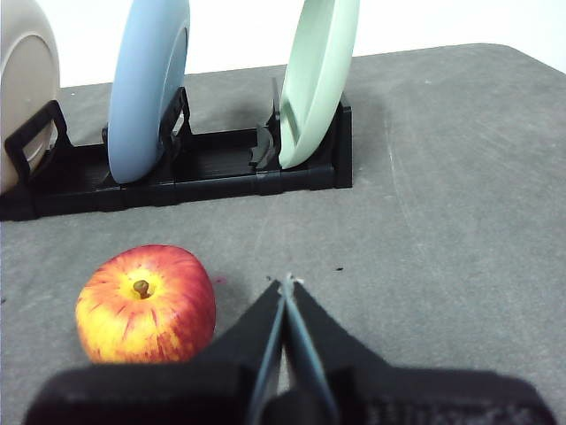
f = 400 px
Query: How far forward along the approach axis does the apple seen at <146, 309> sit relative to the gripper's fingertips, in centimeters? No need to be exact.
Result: 5
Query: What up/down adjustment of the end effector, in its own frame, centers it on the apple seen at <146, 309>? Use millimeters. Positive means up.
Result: -43
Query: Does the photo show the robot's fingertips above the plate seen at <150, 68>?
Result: no
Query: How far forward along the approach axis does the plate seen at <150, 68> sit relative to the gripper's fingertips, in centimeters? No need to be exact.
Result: 19
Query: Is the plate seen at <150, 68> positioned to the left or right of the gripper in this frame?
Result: left
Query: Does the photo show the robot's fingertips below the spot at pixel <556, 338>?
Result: no
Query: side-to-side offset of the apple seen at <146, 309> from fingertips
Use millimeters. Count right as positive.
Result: -70
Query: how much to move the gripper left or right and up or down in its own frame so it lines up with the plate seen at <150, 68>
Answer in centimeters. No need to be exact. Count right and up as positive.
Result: [-10, 6]
